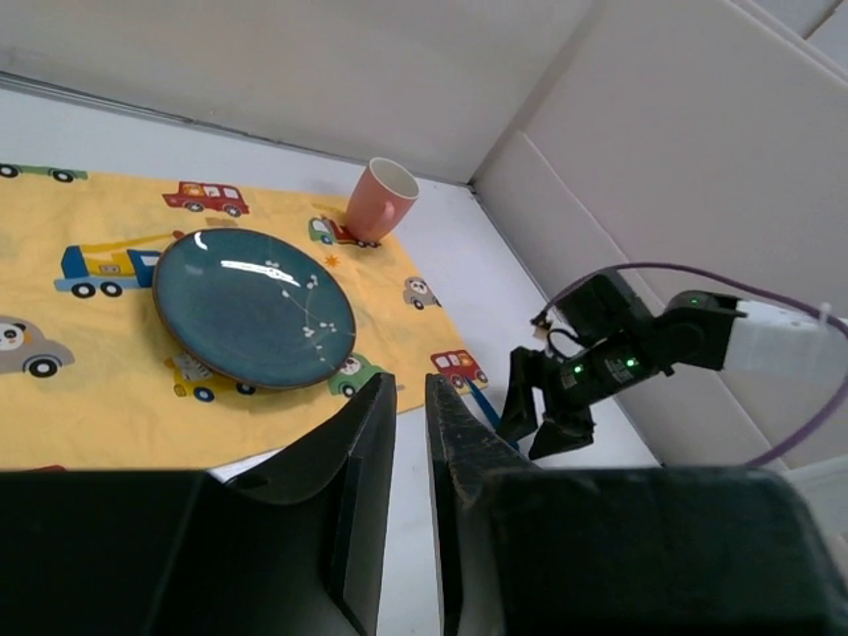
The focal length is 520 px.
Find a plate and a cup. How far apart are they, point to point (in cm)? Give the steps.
Plate: pixel (243, 298), depth ~ 55.3 cm
Cup: pixel (384, 195), depth ~ 68.7 cm
Gap in the image plane ~ 20.1 cm
Depth gap = 68.7 - 55.3 = 13.4 cm
Distance = sqrt(gap in the image plane**2 + depth gap**2) = sqrt(20.1**2 + 13.4**2) = 24.2 cm
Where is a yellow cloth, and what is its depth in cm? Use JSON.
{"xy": [107, 407], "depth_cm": 41.3}
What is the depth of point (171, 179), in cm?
62.0
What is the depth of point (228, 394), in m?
0.481
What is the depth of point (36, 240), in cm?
47.0
